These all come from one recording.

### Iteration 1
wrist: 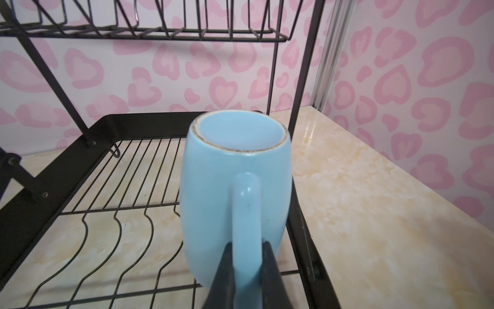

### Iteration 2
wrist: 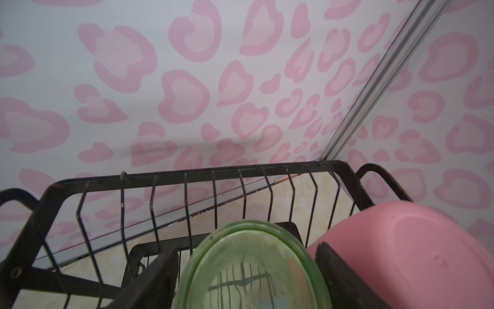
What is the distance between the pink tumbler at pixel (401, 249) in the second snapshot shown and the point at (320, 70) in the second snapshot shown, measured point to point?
29.4 cm

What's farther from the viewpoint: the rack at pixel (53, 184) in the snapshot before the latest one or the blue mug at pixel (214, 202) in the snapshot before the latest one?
the rack

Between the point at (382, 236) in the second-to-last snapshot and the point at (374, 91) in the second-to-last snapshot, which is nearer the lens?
the point at (382, 236) in the second-to-last snapshot

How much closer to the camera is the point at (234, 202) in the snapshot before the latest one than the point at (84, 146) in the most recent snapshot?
14.1 cm

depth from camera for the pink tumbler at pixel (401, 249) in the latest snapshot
7.9 cm

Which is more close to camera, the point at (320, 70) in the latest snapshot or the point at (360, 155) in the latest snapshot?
the point at (320, 70) in the latest snapshot

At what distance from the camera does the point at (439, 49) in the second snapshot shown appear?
30.3 cm

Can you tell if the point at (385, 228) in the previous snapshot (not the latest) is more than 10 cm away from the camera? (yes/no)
yes

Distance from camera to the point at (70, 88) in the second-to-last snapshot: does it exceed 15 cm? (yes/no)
yes

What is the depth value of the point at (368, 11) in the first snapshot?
38.0 cm

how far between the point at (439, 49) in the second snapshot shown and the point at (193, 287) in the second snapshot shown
48.6 cm

